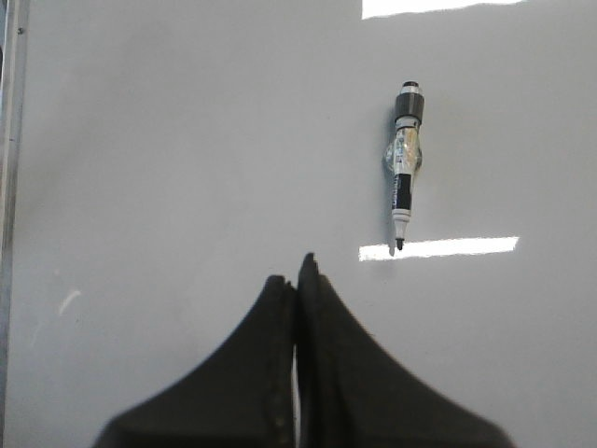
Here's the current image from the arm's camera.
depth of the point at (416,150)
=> 36.4 centimetres or so.
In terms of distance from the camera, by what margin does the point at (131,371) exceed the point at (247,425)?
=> Estimated 30.8 centimetres.
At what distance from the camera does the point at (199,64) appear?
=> Around 41.4 centimetres.
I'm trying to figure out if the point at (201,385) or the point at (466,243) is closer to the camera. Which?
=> The point at (201,385) is nearer.
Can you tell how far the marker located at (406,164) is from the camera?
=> Roughly 35.6 centimetres.
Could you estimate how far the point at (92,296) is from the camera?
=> That's 37.8 centimetres.
